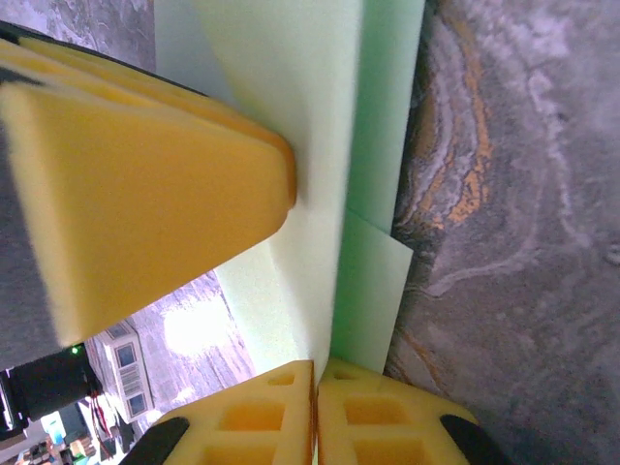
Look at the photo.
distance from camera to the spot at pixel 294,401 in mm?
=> Approximately 69 mm.
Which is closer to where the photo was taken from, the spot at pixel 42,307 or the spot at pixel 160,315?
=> It's the spot at pixel 42,307.
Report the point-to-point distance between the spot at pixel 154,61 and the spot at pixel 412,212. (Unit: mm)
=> Looks like 109 mm.
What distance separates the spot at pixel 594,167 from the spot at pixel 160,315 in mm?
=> Roughly 191 mm in a straight line.
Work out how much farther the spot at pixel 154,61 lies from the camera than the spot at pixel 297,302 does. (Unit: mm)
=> It's 38 mm farther away.
